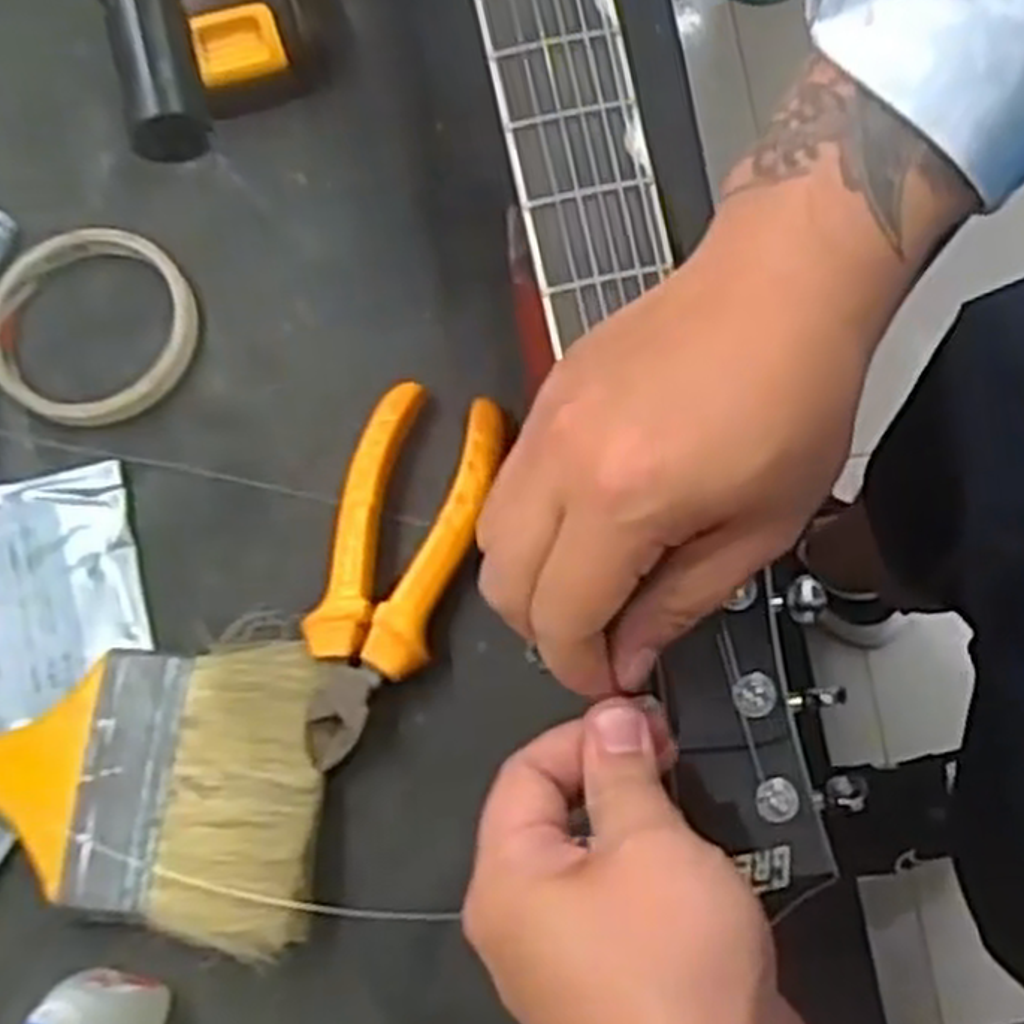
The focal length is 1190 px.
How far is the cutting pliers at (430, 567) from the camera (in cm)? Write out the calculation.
Edge pixels: (426, 399), (309, 753)
True size parallel to the image plane ≈ 14.6 cm
Apparent size = √((426 - 309)² + (753 - 399)²) = 373 px
Distance from the camera = focal length · true size / apparent size = 1190 · 14.6 / 373 = 46.6 cm
